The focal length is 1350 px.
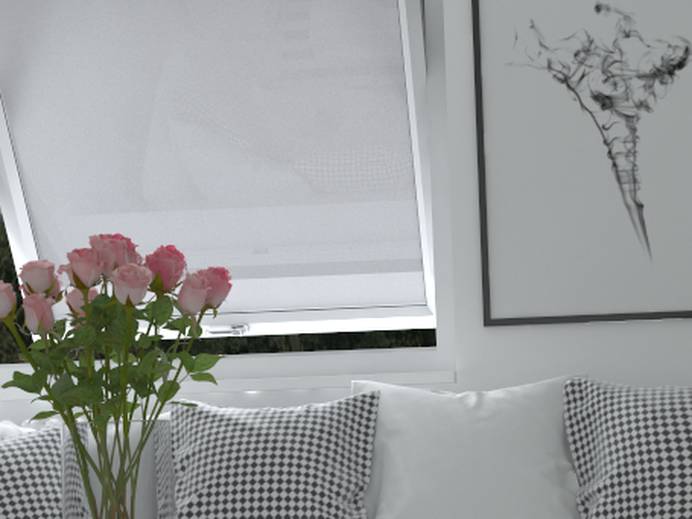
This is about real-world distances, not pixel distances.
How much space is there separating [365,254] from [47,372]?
2060 millimetres

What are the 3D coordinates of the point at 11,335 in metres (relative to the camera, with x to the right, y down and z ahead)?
(-2.00, 0.47, 8.42)

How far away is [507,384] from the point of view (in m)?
3.55

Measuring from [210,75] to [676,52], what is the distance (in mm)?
1311

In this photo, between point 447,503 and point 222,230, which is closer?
point 447,503

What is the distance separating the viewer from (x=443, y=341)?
373cm

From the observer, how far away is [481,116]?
11.9ft

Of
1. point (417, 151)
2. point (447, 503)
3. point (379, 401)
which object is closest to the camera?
point (447, 503)

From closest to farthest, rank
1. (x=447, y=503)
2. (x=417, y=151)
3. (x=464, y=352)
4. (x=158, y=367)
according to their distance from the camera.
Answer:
(x=158, y=367), (x=447, y=503), (x=464, y=352), (x=417, y=151)

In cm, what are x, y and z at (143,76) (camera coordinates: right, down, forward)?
(-57, -51, 396)

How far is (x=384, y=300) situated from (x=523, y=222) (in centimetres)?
71

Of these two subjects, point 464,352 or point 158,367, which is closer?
point 158,367

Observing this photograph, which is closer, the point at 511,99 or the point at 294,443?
the point at 294,443

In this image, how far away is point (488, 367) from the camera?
356 cm

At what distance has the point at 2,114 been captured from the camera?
406cm

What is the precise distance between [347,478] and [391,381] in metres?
0.48

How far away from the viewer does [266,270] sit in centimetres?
416

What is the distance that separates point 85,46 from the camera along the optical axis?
156 inches

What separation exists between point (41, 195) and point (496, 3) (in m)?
1.48

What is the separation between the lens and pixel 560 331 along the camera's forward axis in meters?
3.54

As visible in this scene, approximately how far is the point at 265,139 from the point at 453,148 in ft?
2.06

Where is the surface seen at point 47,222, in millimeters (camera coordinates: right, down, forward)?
(-883, -105, 4192)

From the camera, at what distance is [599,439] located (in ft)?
9.99
